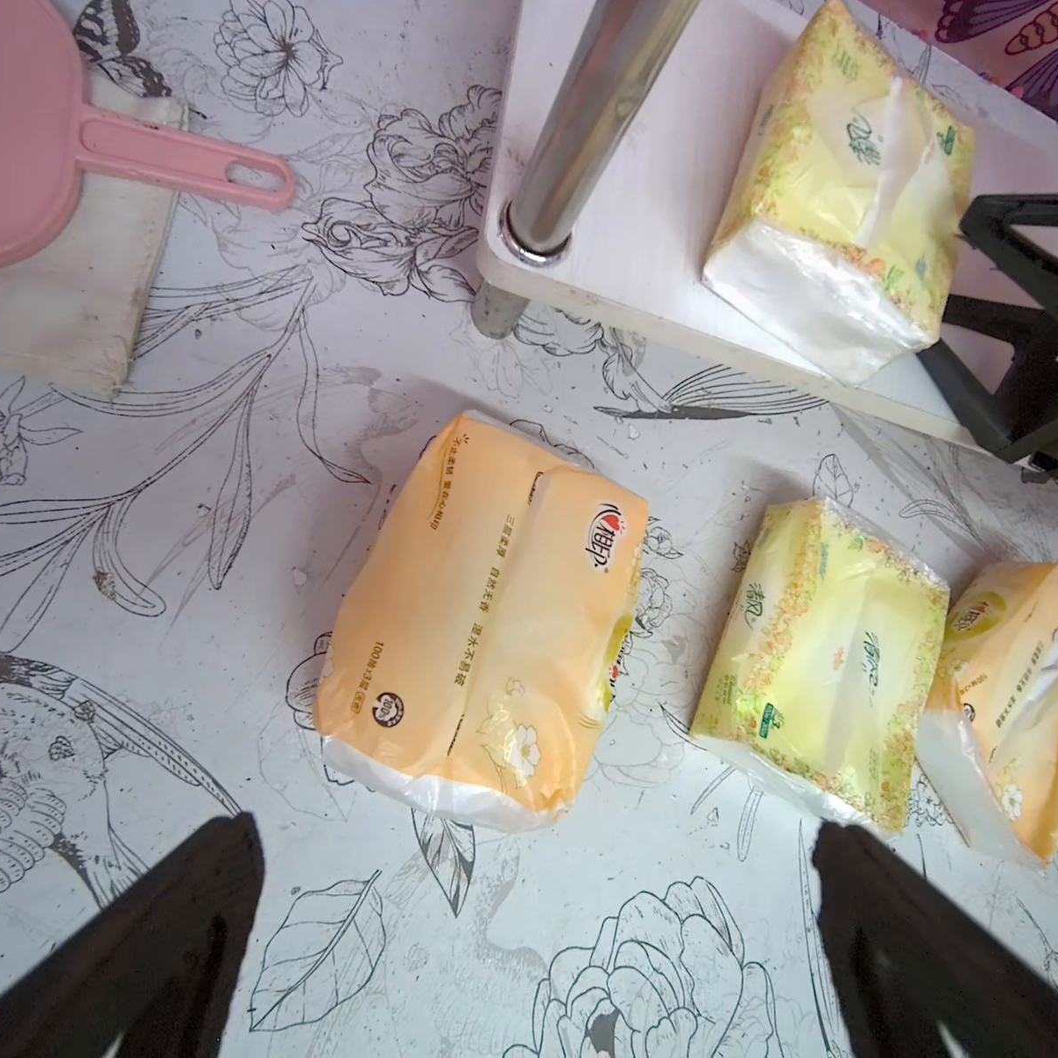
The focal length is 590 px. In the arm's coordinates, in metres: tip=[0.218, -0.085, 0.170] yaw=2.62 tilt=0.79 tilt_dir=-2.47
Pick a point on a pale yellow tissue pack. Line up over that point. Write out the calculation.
Pale yellow tissue pack: at (488, 611)
Spot straight below the gripper: (422, 763)
Gap right in the picture: about 0.020 m
Gap up in the picture: about 0.049 m
Picture right, in the arm's axes = (cos(yaw), sin(yaw)) = (cos(2.62), sin(2.62)) = (-0.867, 0.498)
Picture up, in the arm's axes = (-sin(yaw), cos(yaw)) = (-0.498, -0.867)
Move = gap right * picture right + gap up * picture up = 0.020 * (-0.867, 0.498) + 0.049 * (-0.498, -0.867) = (-0.042, -0.033) m
New position = tip + move = (0.218, -0.085) + (-0.042, -0.033) = (0.176, -0.118) m
Distance to move = sqrt((-0.042)^2 + (-0.033)^2) = 0.053 m
Lined up before moving (within 0.02 m)? 0.053 >= 0.02, so no
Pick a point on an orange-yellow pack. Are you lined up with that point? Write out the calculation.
Orange-yellow pack: at (1028, 707)
Spot straight below the gripper: (422, 763)
Gap right in the picture: about 0.316 m
Gap up in the picture: about 0.012 m
Picture right, in the arm's axes = (cos(yaw), sin(yaw)) = (cos(2.62), sin(2.62)) = (-0.867, 0.498)
Picture up, in the arm's axes = (-sin(yaw), cos(yaw)) = (-0.498, -0.867)
Move = gap right * picture right + gap up * picture up = 0.316 * (-0.867, 0.498) + 0.012 * (-0.498, -0.867) = (-0.280, 0.147) m
New position = tip + move = (0.218, -0.085) + (-0.280, 0.147) = (-0.062, 0.062) m
Distance to move = sqrt((-0.280)^2 + 0.147^2) = 0.316 m
Lined up (within 0.02 m)? 0.316 >= 0.02, so no
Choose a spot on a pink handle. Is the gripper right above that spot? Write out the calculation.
Pink handle: at (129, 148)
Spot straight below the gripper: (422, 763)
Gap right in the picture: about -0.126 m
Gap up in the picture: about 0.226 m
Picture right, in the arm's axes = (cos(yaw), sin(yaw)) = (cos(2.62), sin(2.62)) = (-0.867, 0.498)
Picture up, in the arm's axes = (-sin(yaw), cos(yaw)) = (-0.498, -0.867)
Move = gap right * picture right + gap up * picture up = -0.126 * (-0.867, 0.498) + 0.226 * (-0.498, -0.867) = (-0.003, -0.259) m
New position = tip + move = (0.218, -0.085) + (-0.003, -0.259) = (0.215, -0.344) m
Distance to move = sqrt((-0.003)^2 + (-0.259)^2) = 0.259 m
Lined up (within 0.02 m)? 0.259 >= 0.02, so no
